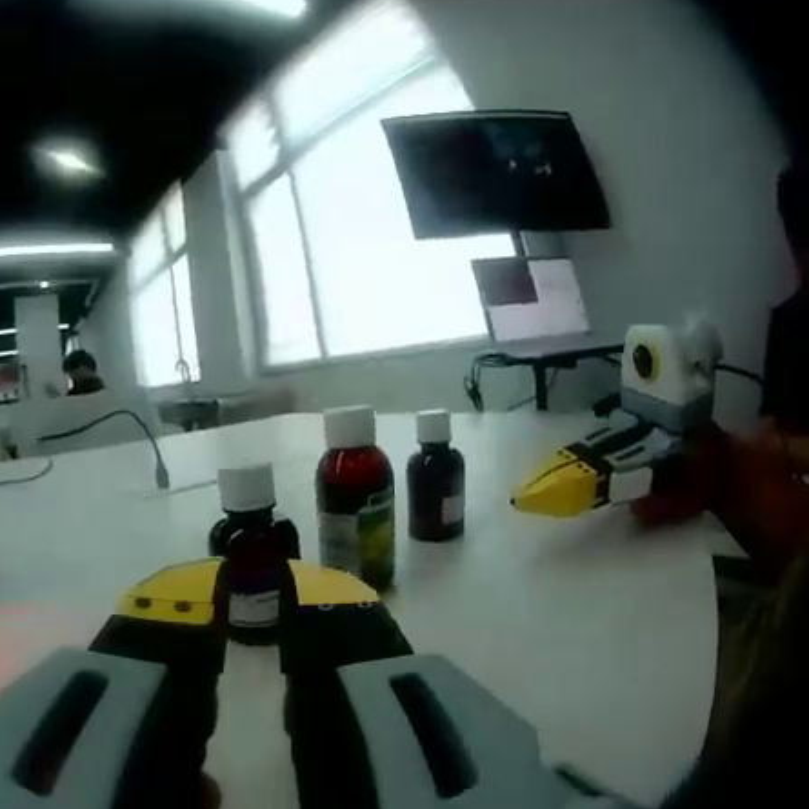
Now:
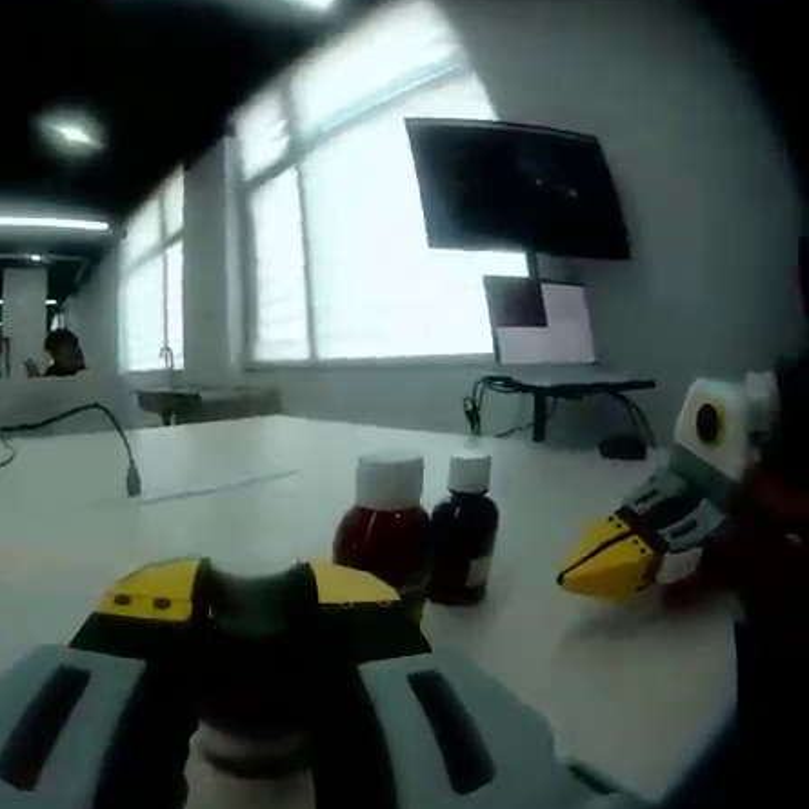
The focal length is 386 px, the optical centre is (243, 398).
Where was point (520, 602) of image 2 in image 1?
[496, 536]
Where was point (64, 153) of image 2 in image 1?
[61, 180]
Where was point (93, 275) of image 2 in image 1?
[103, 296]
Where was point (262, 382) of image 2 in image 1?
[277, 385]
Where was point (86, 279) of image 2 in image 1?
[96, 300]
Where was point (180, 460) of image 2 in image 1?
[203, 457]
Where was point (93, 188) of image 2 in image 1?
[94, 211]
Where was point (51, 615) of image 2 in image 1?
[102, 574]
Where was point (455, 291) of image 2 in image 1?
[445, 278]
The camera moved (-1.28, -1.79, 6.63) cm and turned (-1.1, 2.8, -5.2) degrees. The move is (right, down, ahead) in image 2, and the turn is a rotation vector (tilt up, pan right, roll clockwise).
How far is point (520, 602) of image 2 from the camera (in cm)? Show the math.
In image 1: (496, 536)
Lens distortion: too large to triangulate
Depth: about 17.8 cm
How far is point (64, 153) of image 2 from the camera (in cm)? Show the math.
In image 1: (61, 180)
Lens distortion: too large to triangulate
Depth: about 269.1 cm
